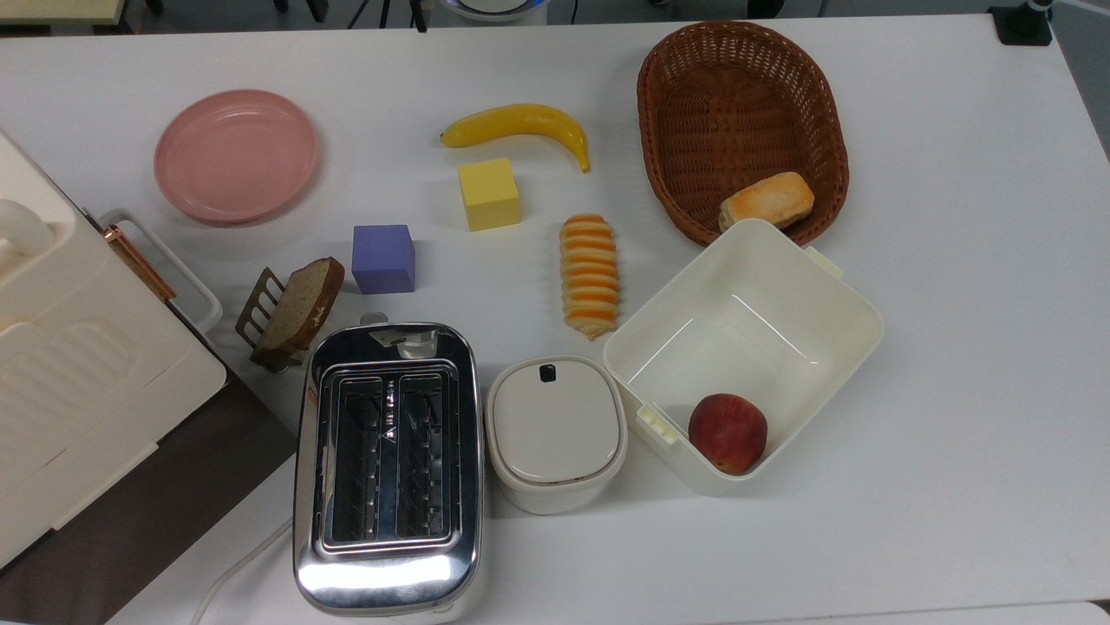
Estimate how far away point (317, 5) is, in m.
0.660
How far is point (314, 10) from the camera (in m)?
0.662
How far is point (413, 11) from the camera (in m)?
0.645
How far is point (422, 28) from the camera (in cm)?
66.4
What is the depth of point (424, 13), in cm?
65.0
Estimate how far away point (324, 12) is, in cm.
67.7
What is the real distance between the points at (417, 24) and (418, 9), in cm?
1.4
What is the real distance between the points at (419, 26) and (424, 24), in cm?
0.6
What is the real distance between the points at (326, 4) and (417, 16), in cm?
9.2
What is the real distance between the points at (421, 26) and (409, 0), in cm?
2.9
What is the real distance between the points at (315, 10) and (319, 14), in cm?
0.6
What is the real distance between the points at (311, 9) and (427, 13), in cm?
10.2
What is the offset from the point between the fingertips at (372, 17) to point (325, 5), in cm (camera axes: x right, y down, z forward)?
-4.1, -1.1, 0.0
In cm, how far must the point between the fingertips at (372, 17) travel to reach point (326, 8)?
4.3
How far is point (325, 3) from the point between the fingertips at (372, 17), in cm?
4.3
